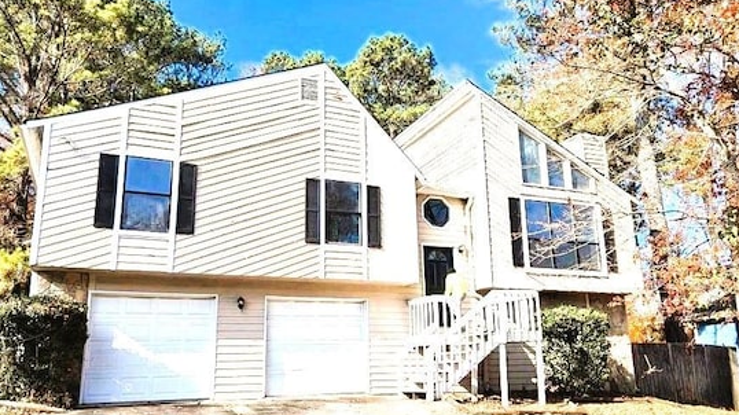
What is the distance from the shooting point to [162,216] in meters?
11.3

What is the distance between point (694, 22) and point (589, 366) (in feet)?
26.8

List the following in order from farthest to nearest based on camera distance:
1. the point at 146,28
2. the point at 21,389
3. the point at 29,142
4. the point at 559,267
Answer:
the point at 146,28 > the point at 559,267 > the point at 29,142 > the point at 21,389

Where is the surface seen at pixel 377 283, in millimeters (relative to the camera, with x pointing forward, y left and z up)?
(12809, -159, -1594)

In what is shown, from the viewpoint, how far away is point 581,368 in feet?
42.3

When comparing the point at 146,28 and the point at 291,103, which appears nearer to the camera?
the point at 291,103

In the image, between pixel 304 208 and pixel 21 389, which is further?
pixel 304 208

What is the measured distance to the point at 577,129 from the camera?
60.1 ft

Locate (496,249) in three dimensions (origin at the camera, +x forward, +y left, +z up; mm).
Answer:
(14098, -2932, -967)

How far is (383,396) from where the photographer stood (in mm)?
12484

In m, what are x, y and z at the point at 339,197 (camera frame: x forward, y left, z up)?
(12.72, 0.61, 0.21)

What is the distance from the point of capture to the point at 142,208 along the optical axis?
441 inches

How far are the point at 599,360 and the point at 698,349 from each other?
5491mm

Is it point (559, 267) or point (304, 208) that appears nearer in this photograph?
point (304, 208)

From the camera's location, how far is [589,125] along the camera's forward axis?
17.5 meters

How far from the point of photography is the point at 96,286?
1108 cm

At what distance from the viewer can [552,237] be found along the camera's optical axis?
14865mm

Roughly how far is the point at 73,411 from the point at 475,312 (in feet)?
23.4

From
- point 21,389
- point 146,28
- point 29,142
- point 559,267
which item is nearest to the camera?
point 21,389

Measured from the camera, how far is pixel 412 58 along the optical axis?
27155mm

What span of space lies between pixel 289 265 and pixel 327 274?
0.79 metres

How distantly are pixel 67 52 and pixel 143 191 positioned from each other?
795cm

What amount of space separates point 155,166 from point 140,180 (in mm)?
377
